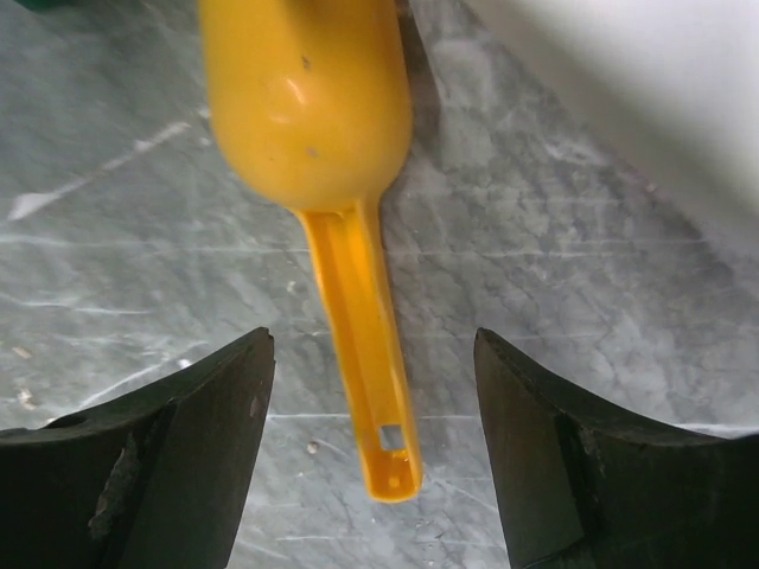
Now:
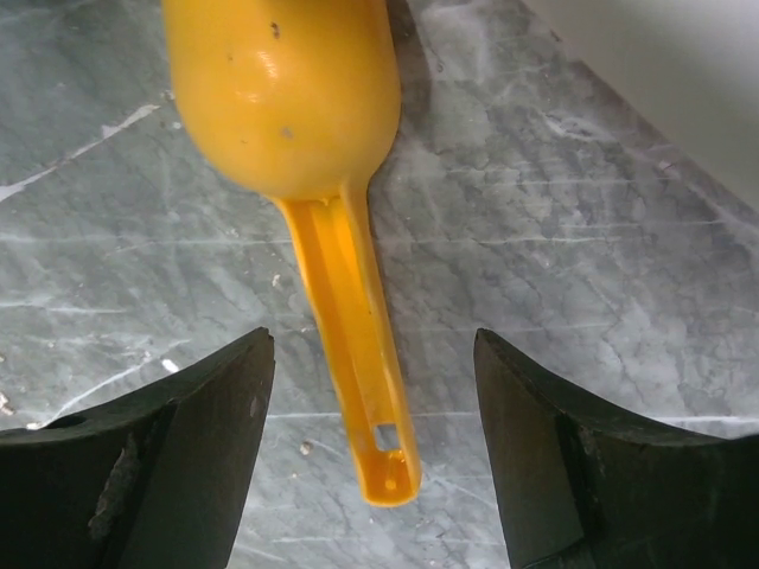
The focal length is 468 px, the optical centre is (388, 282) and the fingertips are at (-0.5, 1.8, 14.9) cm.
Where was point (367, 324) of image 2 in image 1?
[376, 328]
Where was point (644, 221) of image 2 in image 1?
[634, 238]
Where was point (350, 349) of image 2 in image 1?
[359, 352]
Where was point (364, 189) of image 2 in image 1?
[376, 203]
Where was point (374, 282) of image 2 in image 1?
[383, 289]
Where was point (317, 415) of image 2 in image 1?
[325, 416]
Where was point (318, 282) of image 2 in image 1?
[331, 288]
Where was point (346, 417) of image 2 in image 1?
[354, 418]
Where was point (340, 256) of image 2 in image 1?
[353, 264]
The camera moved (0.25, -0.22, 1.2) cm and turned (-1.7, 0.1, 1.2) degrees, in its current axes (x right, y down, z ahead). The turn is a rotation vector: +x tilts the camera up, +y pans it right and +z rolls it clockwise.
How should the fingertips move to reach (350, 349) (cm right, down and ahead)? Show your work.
Same point in image 1: (359, 352)
Lens distortion: small, but the parallax is too slight for a reliable depth
Estimated depth: about 15.8 cm
Right of the camera = (x - centre x) * depth / focal length = (350 - 388) * 15.8 / 468 = -1.3 cm
Down from the camera = (y - centre y) * depth / focal length = (349 - 282) * 15.8 / 468 = 2.3 cm
From the fingertips = (right, down, depth) - fingertips = (-1.3, 2.3, 15.8) - (-0.5, 1.8, 14.9) = (-0.8, 0.5, 0.9) cm
Between the fingers? yes
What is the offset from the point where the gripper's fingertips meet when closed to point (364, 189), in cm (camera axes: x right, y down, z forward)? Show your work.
Same point in image 1: (376, 203)
Lens distortion: small
Corrected for the turn = (376, 203) rotated by (1.7, -0.1, -1.2) degrees = (373, 189)
Parallax in x = 373 - 364 = 9 px, too small to triangulate
Estimated depth: about 13.6 cm
Right of the camera = (x - centre x) * depth / focal length = (364 - 388) * 13.6 / 468 = -0.7 cm
Down from the camera = (y - centre y) * depth / focal length = (189 - 282) * 13.6 / 468 = -2.7 cm
From the fingertips = (right, down, depth) - fingertips = (-0.7, -2.7, 13.6) - (-0.5, 1.8, 14.9) = (-0.2, -4.5, -1.3) cm
Between the fingers? no
